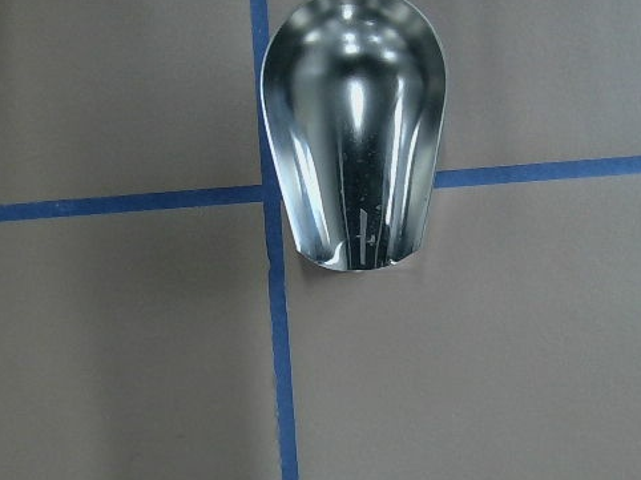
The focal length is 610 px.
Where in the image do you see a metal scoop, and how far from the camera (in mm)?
(353, 138), 330 mm

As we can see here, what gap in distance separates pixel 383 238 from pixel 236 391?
124 mm

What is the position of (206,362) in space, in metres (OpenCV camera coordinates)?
(-0.066, 0.071, 0.358)

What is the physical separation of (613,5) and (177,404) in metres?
0.343

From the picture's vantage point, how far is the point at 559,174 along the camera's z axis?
1.160 feet

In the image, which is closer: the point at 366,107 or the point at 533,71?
the point at 366,107

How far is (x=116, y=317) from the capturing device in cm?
36.2

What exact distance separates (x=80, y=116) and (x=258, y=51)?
11.1cm

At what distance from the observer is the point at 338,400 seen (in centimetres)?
35.3

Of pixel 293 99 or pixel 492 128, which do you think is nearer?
pixel 293 99

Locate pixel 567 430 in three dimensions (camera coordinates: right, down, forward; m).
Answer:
(0.142, 0.109, 0.346)

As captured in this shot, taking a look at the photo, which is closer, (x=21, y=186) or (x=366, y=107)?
(x=366, y=107)

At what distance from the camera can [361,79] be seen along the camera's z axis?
0.325 m

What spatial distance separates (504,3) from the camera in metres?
0.360

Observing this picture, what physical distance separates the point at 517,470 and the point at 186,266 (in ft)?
0.739

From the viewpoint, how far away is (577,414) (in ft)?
1.136

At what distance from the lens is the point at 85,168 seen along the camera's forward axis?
1.203ft

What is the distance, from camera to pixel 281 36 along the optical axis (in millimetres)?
321
